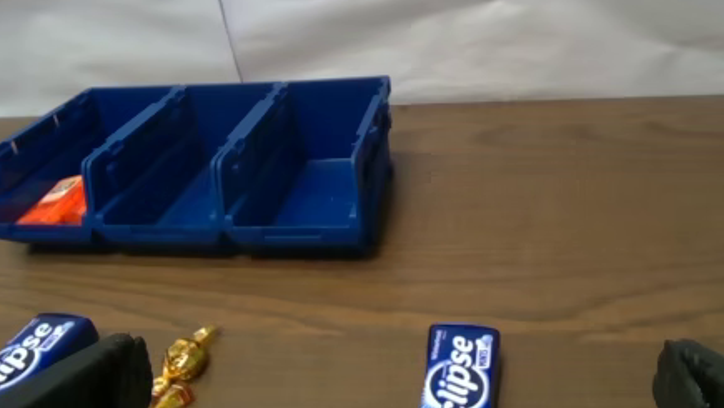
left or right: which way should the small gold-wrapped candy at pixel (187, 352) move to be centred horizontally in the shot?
right
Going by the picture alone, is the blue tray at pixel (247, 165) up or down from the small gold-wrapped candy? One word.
up
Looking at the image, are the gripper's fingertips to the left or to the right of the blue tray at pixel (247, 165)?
right
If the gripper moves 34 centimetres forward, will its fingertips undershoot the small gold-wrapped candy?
no
